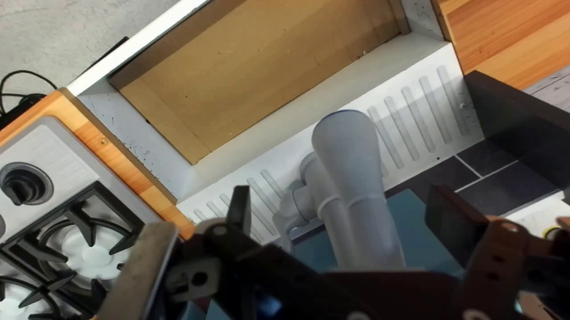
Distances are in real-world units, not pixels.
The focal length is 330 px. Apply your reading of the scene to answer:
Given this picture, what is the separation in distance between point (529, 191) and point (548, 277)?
0.648 feet

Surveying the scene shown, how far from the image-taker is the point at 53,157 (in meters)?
0.321

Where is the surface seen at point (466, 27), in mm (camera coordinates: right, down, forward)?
(163, -120, 294)

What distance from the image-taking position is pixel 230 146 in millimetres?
429

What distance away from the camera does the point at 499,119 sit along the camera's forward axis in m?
0.290

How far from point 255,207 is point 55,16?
29.60 inches

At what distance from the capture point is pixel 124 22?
783 millimetres

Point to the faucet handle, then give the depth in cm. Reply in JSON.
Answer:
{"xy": [291, 209], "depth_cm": 31.6}

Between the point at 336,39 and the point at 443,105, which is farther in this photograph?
the point at 336,39

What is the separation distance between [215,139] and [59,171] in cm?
18.0

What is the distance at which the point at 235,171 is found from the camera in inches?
14.20

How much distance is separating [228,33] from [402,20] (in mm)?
201

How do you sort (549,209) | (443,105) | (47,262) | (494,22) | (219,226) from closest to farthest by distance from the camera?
(219,226) → (549,209) → (494,22) → (443,105) → (47,262)

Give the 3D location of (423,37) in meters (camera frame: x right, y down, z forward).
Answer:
(0.148, -0.131, 0.348)

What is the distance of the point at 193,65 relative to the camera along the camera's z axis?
0.389 m

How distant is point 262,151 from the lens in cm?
35.7

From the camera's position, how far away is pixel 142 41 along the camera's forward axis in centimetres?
30.1

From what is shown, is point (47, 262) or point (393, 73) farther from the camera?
point (47, 262)
